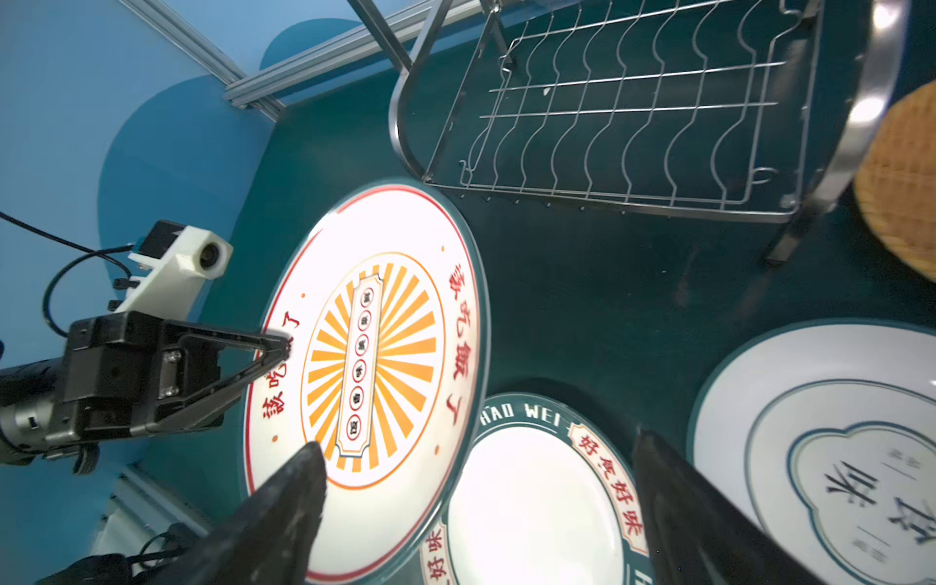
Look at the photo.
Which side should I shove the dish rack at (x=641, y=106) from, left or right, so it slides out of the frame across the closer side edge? left
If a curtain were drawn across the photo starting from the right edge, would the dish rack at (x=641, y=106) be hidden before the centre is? yes
